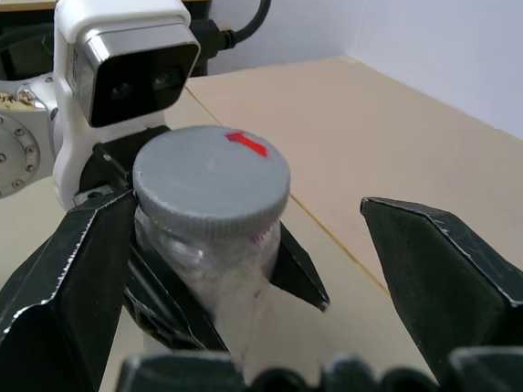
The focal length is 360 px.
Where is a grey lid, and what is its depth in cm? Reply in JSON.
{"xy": [207, 184], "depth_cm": 10.1}
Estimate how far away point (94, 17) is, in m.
0.112
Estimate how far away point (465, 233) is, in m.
0.069
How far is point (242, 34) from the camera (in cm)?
17.2
